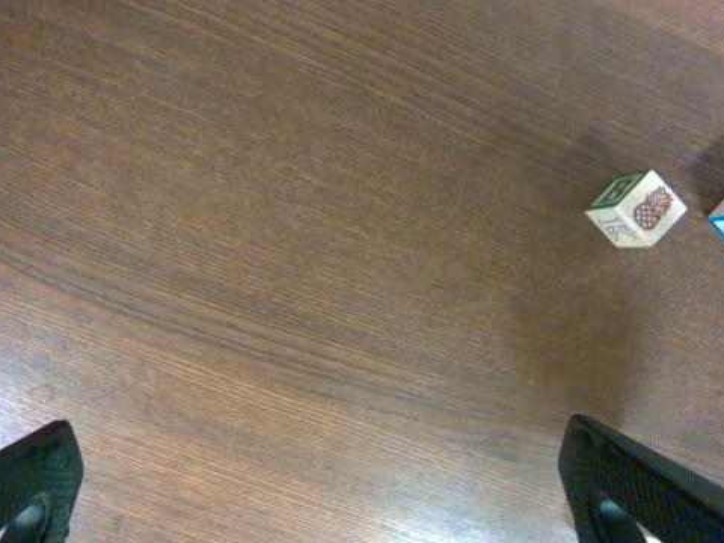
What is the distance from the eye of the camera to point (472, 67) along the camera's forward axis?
292 millimetres

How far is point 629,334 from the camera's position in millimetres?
310

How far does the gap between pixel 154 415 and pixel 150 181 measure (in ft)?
0.432

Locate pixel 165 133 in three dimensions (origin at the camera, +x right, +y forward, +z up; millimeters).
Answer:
(-110, 266, 77)

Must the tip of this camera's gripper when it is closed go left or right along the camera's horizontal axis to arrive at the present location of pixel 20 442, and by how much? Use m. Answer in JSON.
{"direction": "left", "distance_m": 0.047}

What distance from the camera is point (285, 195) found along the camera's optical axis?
27.7cm

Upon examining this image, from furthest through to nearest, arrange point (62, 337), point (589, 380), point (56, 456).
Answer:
point (589, 380) → point (62, 337) → point (56, 456)

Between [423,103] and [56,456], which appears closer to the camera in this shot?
[56,456]

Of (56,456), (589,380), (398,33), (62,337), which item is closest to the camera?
(56,456)

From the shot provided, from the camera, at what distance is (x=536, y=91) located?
298 millimetres

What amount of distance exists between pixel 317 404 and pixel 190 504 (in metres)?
0.092

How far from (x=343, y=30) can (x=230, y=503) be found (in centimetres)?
27.9

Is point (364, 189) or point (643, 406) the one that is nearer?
point (364, 189)

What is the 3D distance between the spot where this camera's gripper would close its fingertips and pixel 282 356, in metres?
0.188

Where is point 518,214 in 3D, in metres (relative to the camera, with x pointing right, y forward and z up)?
(0.092, 0.298, 0.033)

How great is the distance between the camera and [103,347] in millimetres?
262

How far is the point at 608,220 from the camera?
291 mm

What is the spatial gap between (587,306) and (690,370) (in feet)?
0.258

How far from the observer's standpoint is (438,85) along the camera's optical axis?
0.948 ft

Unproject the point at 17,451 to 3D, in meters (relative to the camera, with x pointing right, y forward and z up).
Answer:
(-0.055, 0.073, -0.029)

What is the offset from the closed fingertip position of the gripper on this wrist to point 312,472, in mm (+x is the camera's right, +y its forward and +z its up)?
(-20, 187, -83)

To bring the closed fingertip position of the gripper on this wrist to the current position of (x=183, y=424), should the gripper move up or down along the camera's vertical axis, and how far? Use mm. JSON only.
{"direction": "down", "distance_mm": 53}

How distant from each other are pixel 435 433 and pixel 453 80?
0.207m

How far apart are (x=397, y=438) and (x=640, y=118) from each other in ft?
0.793

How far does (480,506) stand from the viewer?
298 mm

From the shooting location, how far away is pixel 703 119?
31.4cm
